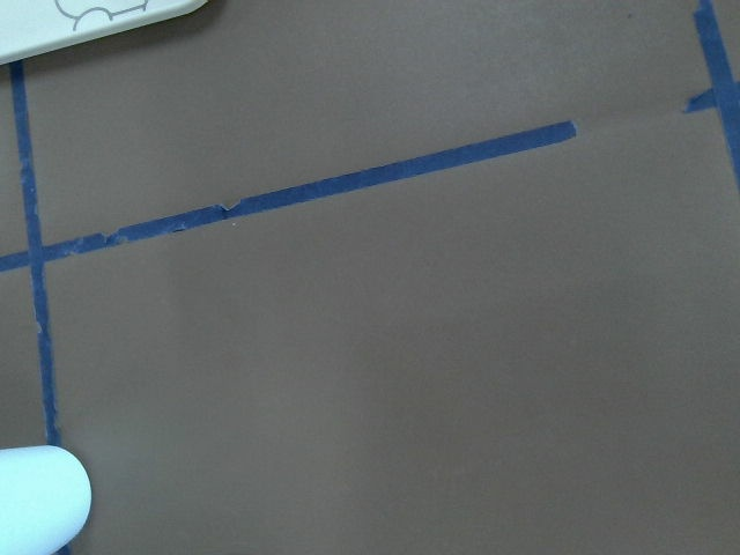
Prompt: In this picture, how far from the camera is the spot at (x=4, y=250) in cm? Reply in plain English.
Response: It's about 33.6 cm away.

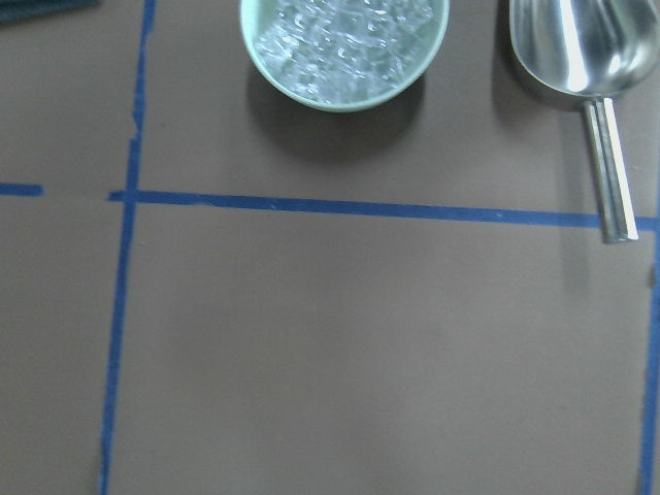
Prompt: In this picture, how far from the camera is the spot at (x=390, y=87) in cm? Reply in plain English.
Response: It's about 33.8 cm away.

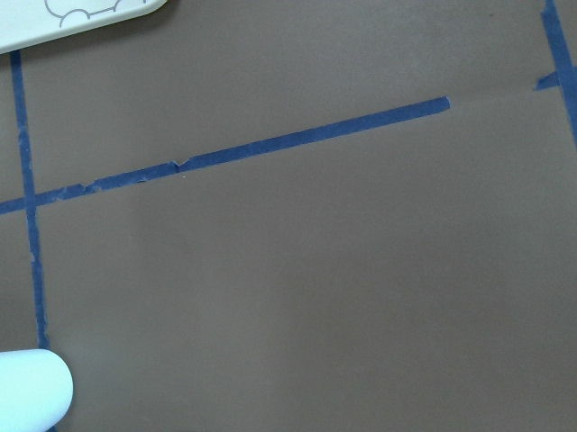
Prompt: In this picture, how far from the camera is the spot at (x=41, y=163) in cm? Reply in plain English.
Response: It's about 33.4 cm away.

